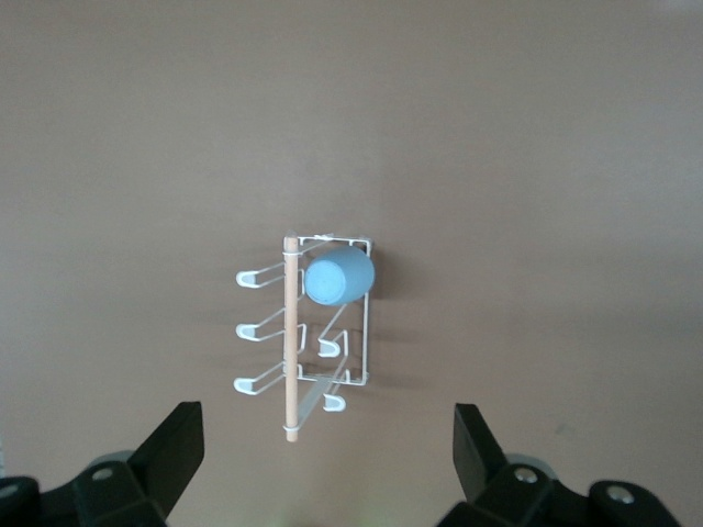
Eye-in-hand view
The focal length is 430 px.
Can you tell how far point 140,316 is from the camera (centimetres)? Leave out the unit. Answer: 74.2
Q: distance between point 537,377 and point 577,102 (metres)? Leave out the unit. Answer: 0.388
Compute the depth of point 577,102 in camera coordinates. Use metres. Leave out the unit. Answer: 0.564
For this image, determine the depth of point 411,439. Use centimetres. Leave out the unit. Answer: 67.8
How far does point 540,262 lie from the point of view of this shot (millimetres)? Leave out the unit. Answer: 602
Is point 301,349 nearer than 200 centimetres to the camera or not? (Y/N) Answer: Y
